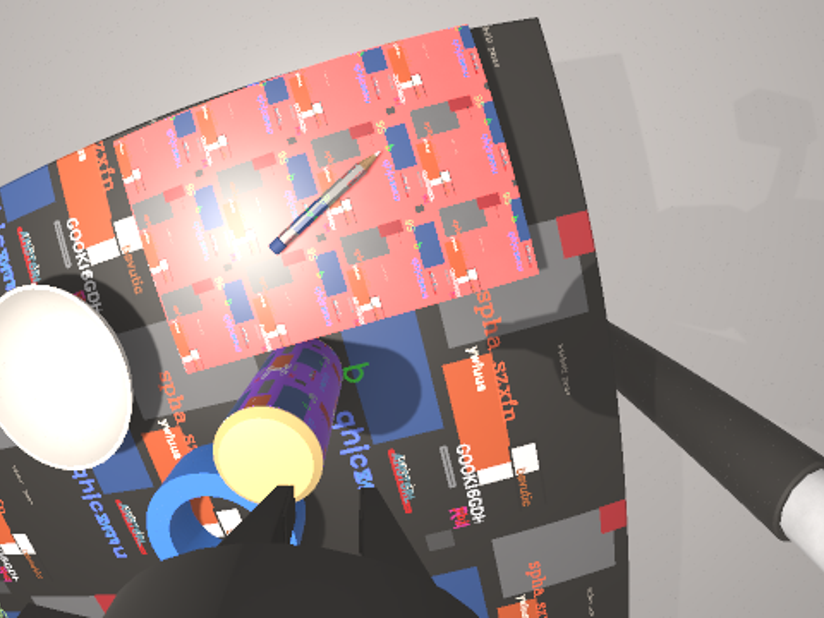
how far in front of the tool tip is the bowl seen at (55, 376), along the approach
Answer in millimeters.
229
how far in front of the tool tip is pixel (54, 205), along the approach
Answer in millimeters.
229
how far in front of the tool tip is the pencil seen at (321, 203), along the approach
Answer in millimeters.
192
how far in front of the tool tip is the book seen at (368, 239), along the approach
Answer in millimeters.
200
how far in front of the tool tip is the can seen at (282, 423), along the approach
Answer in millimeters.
94
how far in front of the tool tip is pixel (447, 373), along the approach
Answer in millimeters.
227
